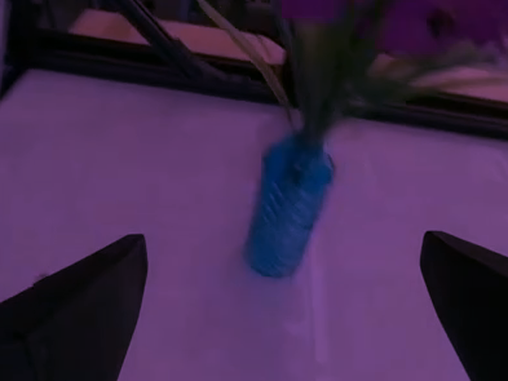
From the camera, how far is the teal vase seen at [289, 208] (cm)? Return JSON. {"value_cm": 31.1}
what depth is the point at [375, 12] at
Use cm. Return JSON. {"value_cm": 18.4}
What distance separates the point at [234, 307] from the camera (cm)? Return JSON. {"value_cm": 34.6}
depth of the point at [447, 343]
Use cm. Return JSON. {"value_cm": 35.1}
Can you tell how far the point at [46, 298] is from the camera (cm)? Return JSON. {"value_cm": 6.9}
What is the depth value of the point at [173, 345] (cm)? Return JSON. {"value_cm": 31.7}
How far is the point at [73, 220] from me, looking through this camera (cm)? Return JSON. {"value_cm": 38.2}
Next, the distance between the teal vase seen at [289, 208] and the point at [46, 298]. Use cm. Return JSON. {"value_cm": 24.9}
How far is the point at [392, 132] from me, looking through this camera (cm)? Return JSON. {"value_cm": 55.0}
